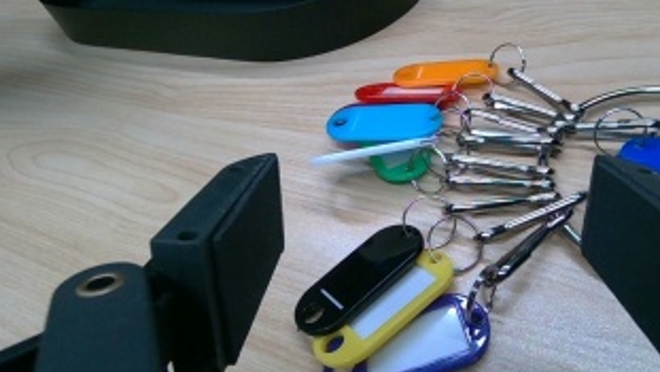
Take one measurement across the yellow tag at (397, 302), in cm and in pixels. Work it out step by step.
True size ≈ 4.6 cm
Edge pixels: (323, 362), (449, 261)
Apparent size = sqrt((449 - 323)^2 + (362 - 261)^2) = 161 px
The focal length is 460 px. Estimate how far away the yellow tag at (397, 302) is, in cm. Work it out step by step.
Depth = focal length * true size / apparent size = 460 * 4.6 / 161 = 13.1 cm
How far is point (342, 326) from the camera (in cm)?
13.1
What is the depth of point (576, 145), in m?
0.170
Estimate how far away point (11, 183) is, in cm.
21.9
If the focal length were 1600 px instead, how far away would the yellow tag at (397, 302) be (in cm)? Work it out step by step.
Depth = focal length * true size / apparent size = 1600 * 4.6 / 161 = 45.7 cm
